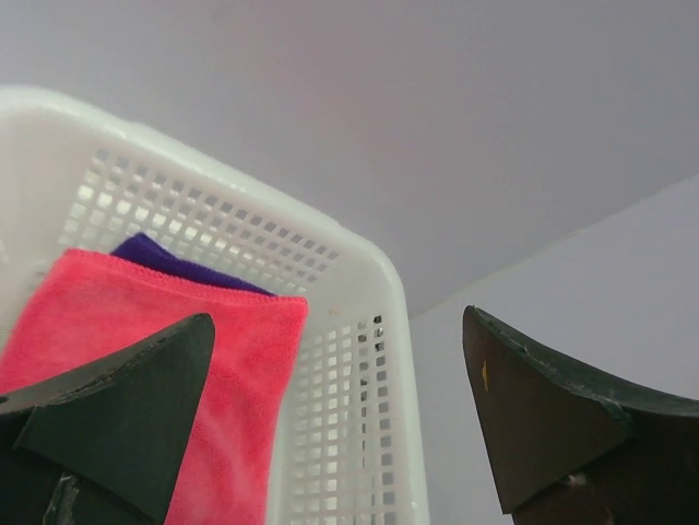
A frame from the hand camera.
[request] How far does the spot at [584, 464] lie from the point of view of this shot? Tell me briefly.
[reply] Maybe 7.2 centimetres.
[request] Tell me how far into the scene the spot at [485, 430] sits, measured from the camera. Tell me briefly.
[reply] Looks like 12.4 centimetres.
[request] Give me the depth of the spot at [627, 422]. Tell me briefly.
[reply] Around 6.0 centimetres.
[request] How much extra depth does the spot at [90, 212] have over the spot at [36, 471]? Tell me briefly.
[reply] It's 17.3 centimetres farther away.
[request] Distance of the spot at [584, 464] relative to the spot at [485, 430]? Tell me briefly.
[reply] approx 5.5 centimetres
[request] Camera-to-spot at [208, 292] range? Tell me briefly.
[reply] About 27.2 centimetres.
